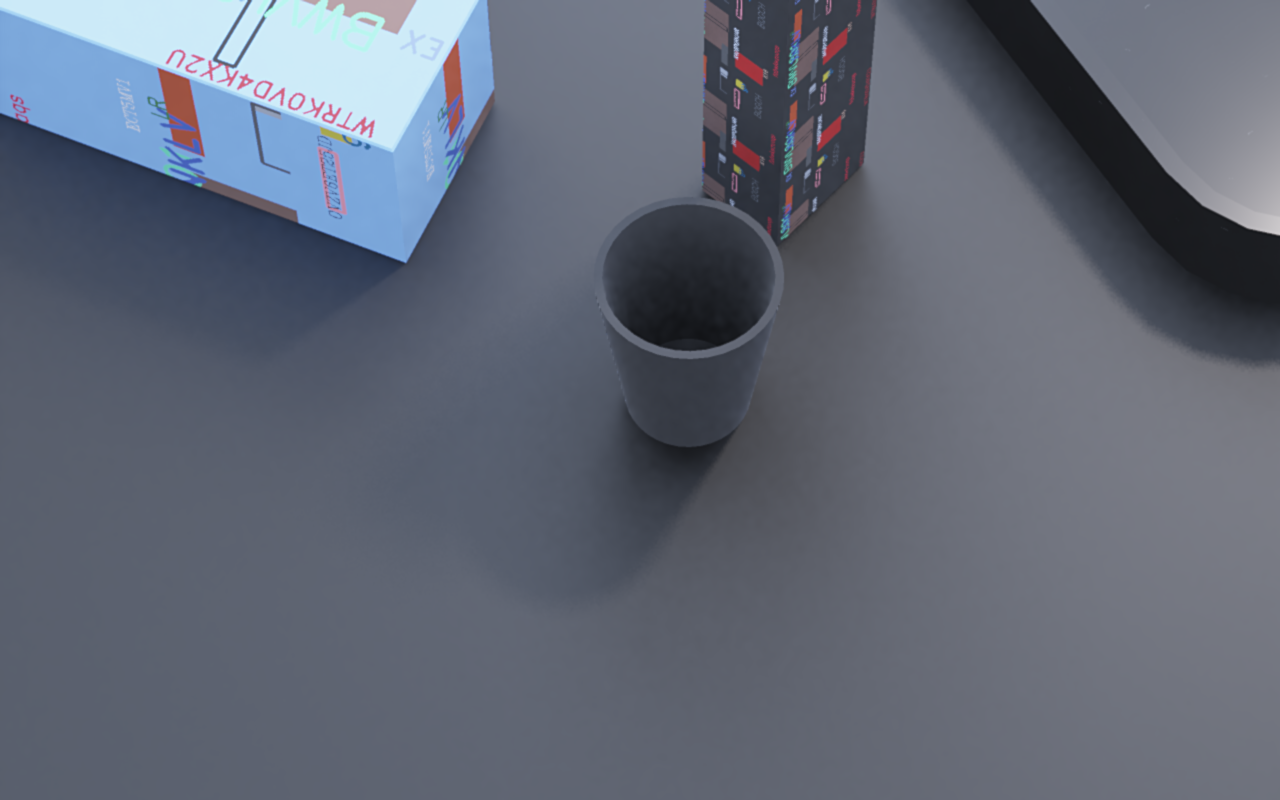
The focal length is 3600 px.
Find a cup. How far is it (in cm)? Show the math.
Location: (688, 304)
Edges: (595, 293), (766, 344)
Apparent span = √((766 − 595)² + (344 − 293)²) = 178 px
Actual span ≈ 6.1 cm
Depth = focal length × actual span ÷ apparent span = 3600 × 6.1 ÷ 178 = 123.4 cm
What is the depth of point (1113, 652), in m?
1.24
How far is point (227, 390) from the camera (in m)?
1.30
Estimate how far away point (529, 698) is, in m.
1.23
